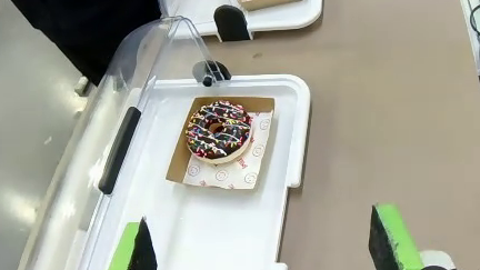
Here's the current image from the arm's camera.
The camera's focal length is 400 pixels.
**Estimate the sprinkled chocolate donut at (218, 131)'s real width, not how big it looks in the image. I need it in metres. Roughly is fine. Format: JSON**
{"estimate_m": 0.09}

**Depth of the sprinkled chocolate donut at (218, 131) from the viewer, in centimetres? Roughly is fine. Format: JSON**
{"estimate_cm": 58}

